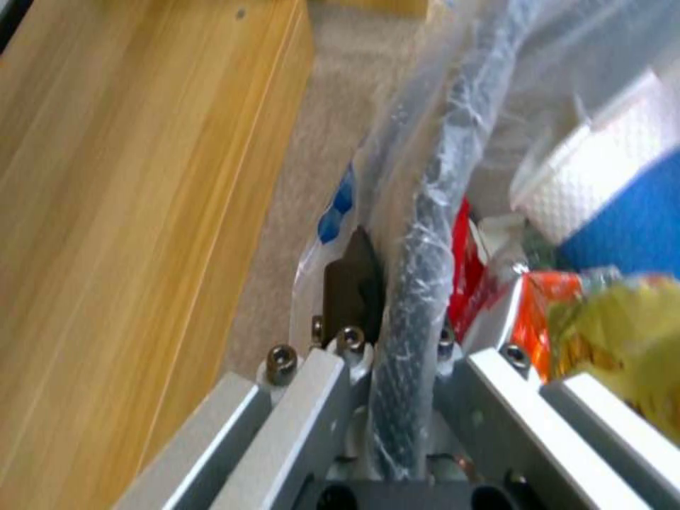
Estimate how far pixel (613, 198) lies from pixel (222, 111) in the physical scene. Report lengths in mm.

The distance is about 372mm.

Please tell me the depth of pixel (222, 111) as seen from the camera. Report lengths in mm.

394mm, roughly.

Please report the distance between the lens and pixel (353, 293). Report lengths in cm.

The depth is 11.6cm.

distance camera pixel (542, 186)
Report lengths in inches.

5.4in.

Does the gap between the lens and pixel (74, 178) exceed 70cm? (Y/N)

N

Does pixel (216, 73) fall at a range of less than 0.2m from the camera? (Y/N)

N

